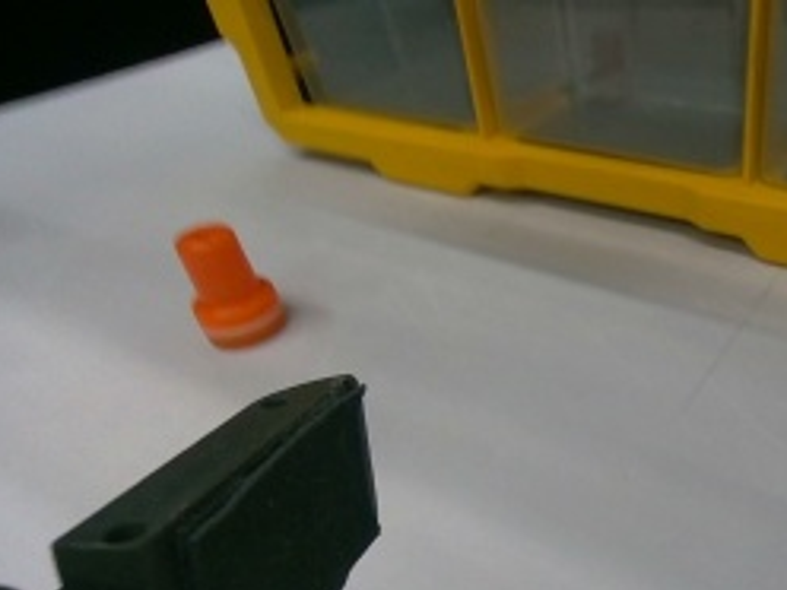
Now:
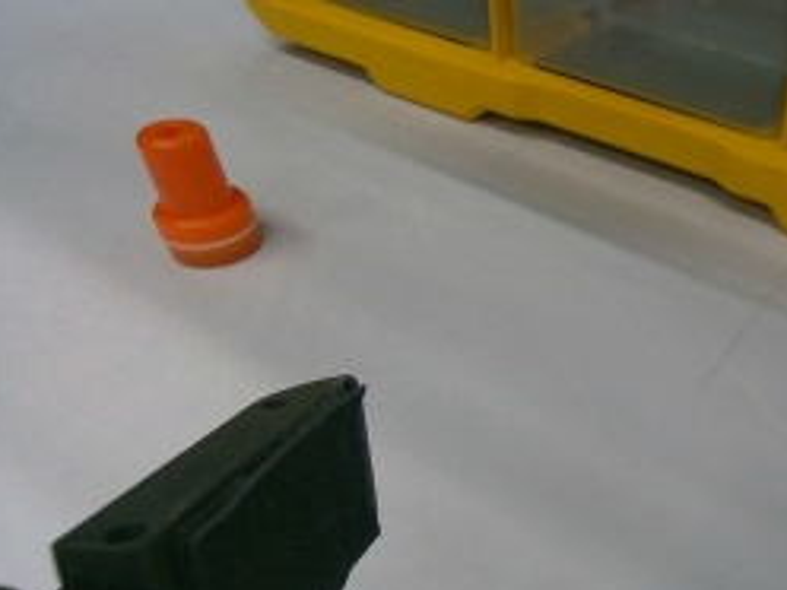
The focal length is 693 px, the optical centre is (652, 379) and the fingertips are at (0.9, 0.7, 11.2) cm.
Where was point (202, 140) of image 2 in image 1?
[230, 240]
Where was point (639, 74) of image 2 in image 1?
[612, 135]
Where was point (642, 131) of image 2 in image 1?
[619, 185]
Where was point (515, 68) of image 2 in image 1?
[502, 144]
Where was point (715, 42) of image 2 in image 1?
[682, 99]
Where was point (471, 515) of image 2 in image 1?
[478, 540]
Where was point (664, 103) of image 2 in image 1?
[636, 157]
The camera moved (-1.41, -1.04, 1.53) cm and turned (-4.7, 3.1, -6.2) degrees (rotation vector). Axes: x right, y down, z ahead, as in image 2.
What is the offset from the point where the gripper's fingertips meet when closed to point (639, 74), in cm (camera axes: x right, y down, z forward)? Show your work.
Same point in image 1: (612, 135)
Lens distortion: small
With the camera's turn undone = (612, 135) rotated by (4.7, -3.1, 6.2) degrees = (603, 63)
Parallax in x = 603 − 639 = -36 px
Pixels from centre = 603 − 652 = -49 px
Depth = (focal length × move right − pixels from centre × move ahead) ÷ parallax = (693 × (-1.41) − (-49) × 1.53) ÷ (-36) = (-977.13 − (-74.97)) ÷ (-36) = -902.16 ÷ (-36) = 25.1 cm
Right of the camera = (x − centre x) × depth ÷ focal length = (639 − 652) × 25.1 ÷ 693 = -0.5 cm
Down from the camera = (y − centre y) × depth ÷ focal length = (74 − 379) × 25.1 ÷ 693 = -11.0 cm
From the fingertips = (right, down, depth) − fingertips = (-0.5, -11.0, 25.1) − (0.9, 0.7, 11.2) = (-1.4, -11.7, 13.9) cm
Would closing now pinch that exact spot? no
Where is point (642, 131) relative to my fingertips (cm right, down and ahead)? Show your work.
Same point in image 1: (619, 185)
Lens distortion: small
With the camera's turn undone = (619, 185) rotated by (4.7, -3.1, 6.2) degrees = (605, 117)
Parallax in x = 605 − 642 = -37 px
Pixels from centre = 605 − 652 = -47 px
Depth = (focal length × move right − pixels from centre × move ahead) ÷ parallax = (693 × (-1.41) − (-47) × 1.53) ÷ (-37) = (-977.13 − (-71.91)) ÷ (-37) = -905.22 ÷ (-37) = 24.5 cm
Right of the camera = (x − centre x) × depth ÷ focal length = (642 − 652) × 24.5 ÷ 693 = -0.4 cm
Down from the camera = (y − centre y) × depth ÷ focal length = (131 − 379) × 24.5 ÷ 693 = -8.8 cm
From the fingertips = (right, down, depth) − fingertips = (-0.4, -8.8, 24.5) − (0.9, 0.7, 11.2) = (-1.3, -9.5, 13.3) cm
Would closing now pinch that exact spot? no
